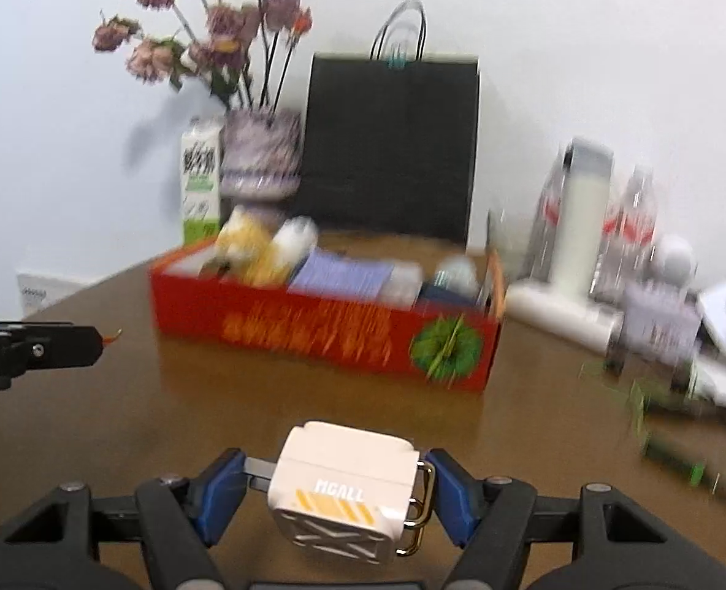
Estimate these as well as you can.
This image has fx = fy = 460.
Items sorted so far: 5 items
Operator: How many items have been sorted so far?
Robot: So far, 5 items have been sorted.
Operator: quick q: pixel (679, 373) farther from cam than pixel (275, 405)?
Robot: yes
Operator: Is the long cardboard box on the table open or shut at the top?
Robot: Open
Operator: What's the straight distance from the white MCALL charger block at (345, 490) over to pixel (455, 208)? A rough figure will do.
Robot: About 54 cm.
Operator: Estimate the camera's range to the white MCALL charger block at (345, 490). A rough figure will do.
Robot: About 11 cm.
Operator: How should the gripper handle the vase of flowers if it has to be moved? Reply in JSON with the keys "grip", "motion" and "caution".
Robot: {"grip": "hold the body of the vase, not the stems", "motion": "lift slowly and keep it upright", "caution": "avoid knocking the flowers or the things beside it"}
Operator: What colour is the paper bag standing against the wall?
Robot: Black
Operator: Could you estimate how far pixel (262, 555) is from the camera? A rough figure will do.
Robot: 20 cm or so.
